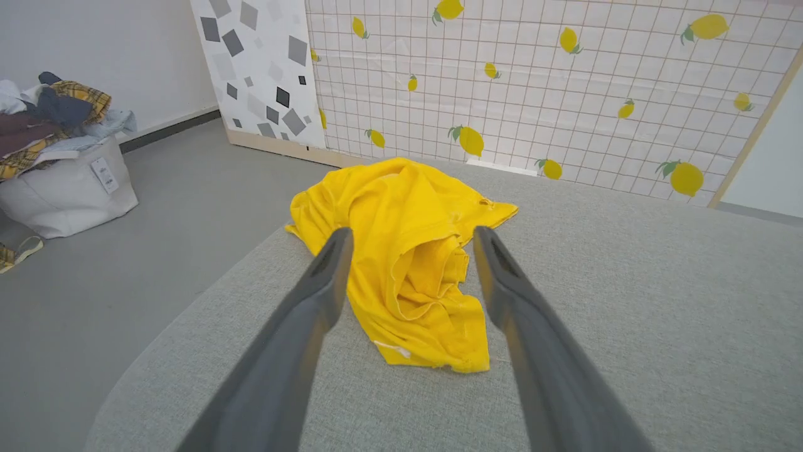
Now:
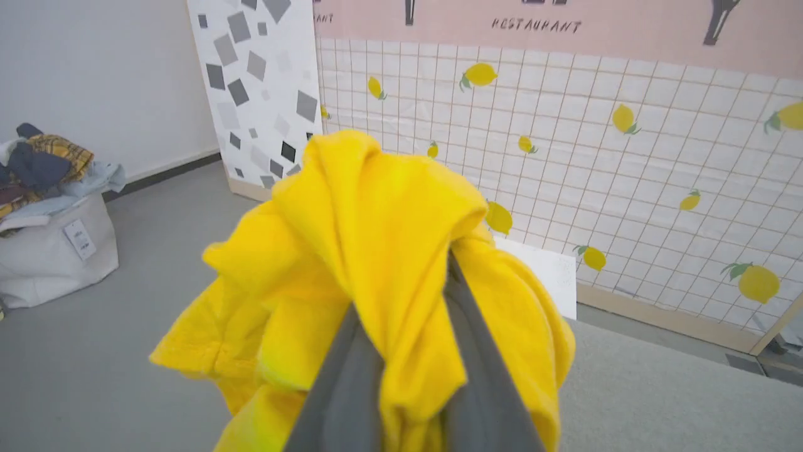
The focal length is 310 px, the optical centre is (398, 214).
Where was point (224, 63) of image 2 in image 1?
[218, 15]
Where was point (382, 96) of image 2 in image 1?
[366, 36]
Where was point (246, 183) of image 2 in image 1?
[244, 133]
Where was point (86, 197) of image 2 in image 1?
[106, 138]
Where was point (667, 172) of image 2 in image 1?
[606, 85]
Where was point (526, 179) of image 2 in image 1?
[492, 103]
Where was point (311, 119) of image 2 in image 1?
[302, 63]
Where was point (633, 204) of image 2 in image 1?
[580, 117]
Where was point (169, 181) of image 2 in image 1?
[170, 138]
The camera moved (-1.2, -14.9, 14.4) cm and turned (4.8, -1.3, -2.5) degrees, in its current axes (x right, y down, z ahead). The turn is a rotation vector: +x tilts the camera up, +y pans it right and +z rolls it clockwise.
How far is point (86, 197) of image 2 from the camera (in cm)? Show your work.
Same point in image 1: (106, 138)
Lens distortion: too large to triangulate
Depth by eye ≈ 82.2 cm
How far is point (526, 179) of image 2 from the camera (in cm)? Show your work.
Same point in image 1: (492, 103)
Lens distortion: small
Corrected for the turn = (492, 103) rotated by (-4.8, 1.3, 2.5) degrees = (501, 135)
Disparity in y = 135 - 179 = -44 px
Pixels from centre = 135 - 214 = -79 px
Depth = (focal length × move down - pixels from centre × move ahead) / disparity = (310 × (-14.9) - (-79) × 14.4) / (-44) = (-4619 - (-1137.6)) / (-44) = -3481.4 / (-44) = 79.1 cm
